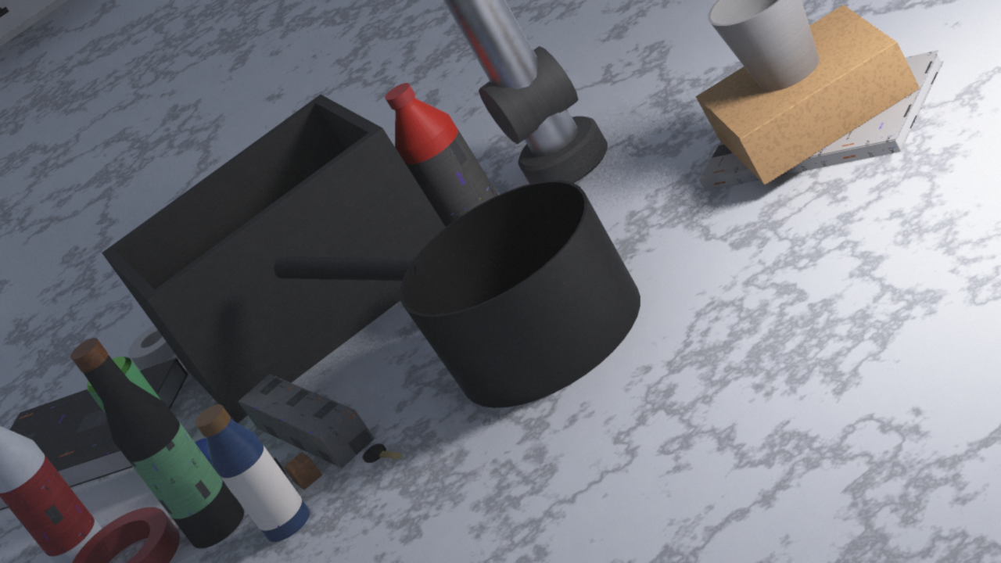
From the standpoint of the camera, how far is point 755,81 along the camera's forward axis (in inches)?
83.16

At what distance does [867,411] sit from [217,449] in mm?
610

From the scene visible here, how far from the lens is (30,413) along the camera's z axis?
2.478 metres

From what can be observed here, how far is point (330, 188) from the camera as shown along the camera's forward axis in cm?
222.1

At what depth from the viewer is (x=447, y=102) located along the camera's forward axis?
2.670 metres

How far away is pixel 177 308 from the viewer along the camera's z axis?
86.14 inches

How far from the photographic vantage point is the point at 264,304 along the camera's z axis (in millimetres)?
2225

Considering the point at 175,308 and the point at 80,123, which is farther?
the point at 80,123

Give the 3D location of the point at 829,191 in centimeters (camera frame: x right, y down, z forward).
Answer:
(30.8, -8.4, 201.2)

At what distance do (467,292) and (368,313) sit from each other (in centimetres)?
19.9

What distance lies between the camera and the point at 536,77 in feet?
7.438

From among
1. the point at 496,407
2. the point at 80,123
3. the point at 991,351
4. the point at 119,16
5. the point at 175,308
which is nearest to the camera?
the point at 991,351

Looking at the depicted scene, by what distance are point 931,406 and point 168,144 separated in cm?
165.3

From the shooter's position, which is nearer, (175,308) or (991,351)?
(991,351)

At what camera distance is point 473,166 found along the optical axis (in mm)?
2301

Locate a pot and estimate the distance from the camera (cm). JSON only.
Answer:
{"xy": [524, 320], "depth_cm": 193.1}

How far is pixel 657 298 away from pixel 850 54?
30.2cm

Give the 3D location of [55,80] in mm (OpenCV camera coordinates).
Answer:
(-753, -341, 3637)
